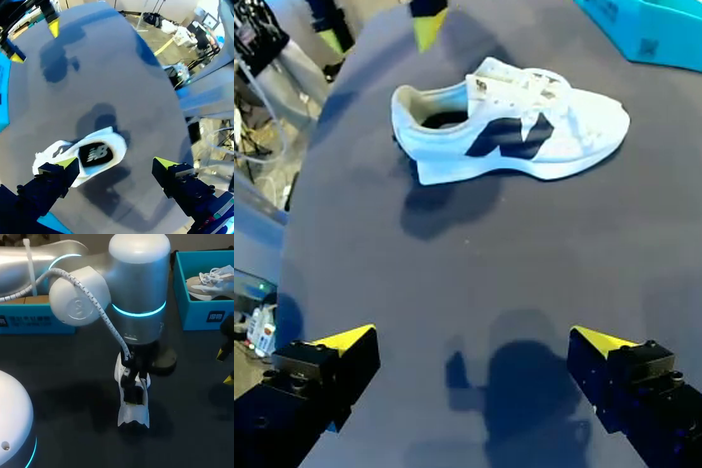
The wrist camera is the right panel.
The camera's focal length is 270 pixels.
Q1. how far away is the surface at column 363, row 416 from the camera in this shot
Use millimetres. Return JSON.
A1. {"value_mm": 251}

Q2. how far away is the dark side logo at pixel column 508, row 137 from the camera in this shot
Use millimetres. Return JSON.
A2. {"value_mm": 263}

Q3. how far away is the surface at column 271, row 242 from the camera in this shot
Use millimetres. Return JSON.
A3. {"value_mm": 603}

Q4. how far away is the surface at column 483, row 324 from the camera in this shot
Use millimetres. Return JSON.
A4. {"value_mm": 267}

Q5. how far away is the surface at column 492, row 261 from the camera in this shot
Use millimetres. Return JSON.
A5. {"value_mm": 290}

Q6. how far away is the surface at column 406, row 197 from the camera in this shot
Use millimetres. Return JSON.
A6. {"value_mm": 341}

